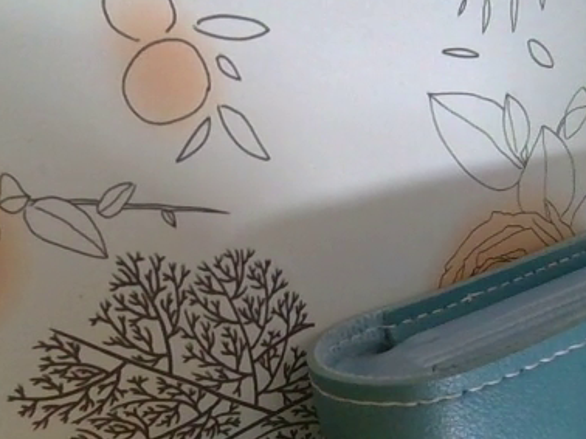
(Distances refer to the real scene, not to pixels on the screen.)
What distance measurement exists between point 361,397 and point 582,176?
7.4 cm

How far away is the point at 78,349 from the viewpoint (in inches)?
3.14

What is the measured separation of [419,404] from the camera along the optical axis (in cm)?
7.7

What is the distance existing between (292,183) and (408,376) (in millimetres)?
34

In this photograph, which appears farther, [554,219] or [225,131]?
[554,219]

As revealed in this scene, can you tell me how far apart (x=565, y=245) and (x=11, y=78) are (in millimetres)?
98

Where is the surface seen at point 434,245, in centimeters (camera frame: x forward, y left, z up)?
(10.9, -2.5, -0.5)

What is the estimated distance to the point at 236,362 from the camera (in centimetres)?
9.2

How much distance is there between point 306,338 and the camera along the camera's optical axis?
97mm

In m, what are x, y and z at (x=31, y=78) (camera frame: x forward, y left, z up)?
(0.076, 0.033, 0.018)

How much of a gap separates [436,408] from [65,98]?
6.2 centimetres

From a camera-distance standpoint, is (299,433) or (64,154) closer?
(64,154)

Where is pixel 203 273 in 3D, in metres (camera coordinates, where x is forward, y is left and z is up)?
(0.088, 0.013, -0.008)

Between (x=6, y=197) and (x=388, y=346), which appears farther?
(x=388, y=346)

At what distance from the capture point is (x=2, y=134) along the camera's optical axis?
74mm

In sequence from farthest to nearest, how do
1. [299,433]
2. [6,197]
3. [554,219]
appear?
[554,219]
[299,433]
[6,197]

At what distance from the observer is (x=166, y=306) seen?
0.281ft

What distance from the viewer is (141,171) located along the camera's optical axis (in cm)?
8.3

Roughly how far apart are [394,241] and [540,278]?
2.8cm

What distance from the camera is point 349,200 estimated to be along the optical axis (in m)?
0.100

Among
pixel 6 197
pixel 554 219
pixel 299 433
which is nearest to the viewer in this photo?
pixel 6 197

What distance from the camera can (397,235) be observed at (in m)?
0.105

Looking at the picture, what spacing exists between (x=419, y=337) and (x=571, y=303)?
24 millimetres
